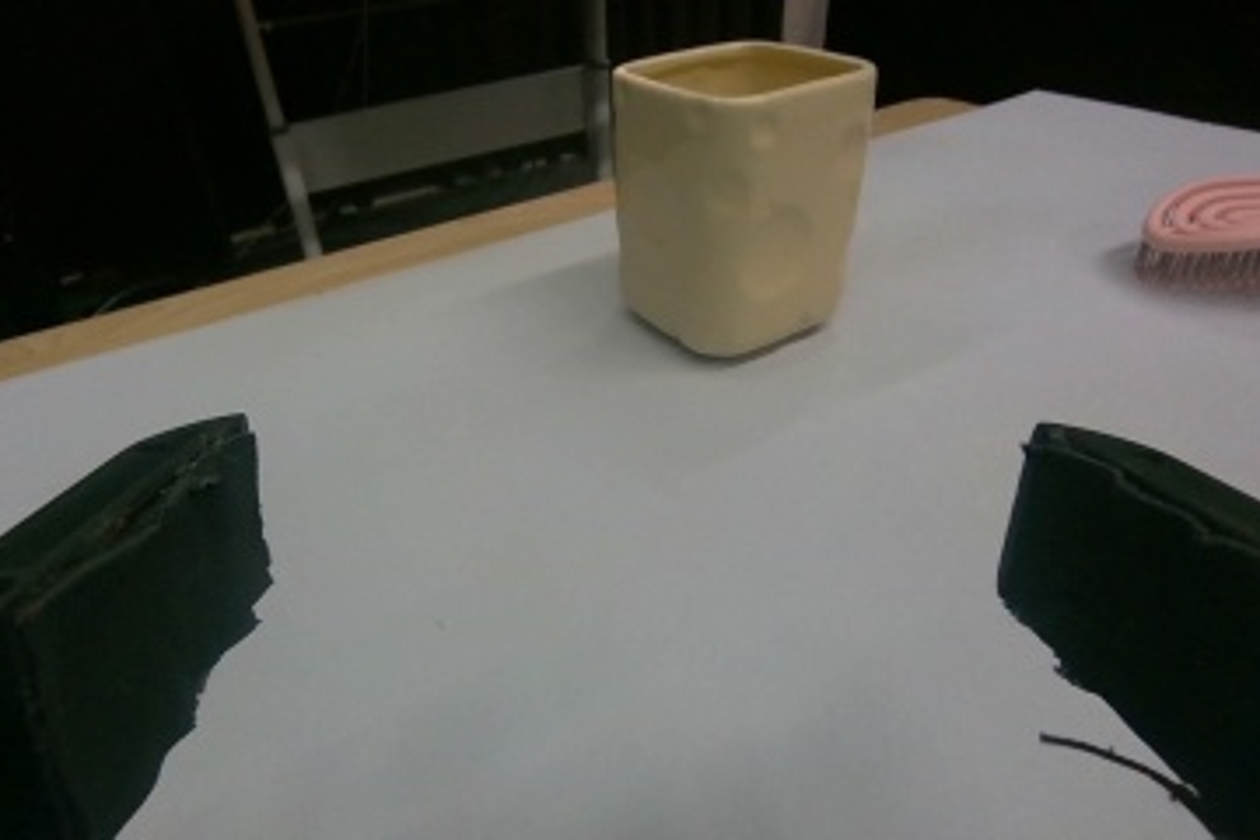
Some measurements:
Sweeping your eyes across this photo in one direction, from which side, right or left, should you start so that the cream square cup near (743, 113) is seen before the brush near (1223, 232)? Left
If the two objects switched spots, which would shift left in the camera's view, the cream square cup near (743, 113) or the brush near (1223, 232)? The brush
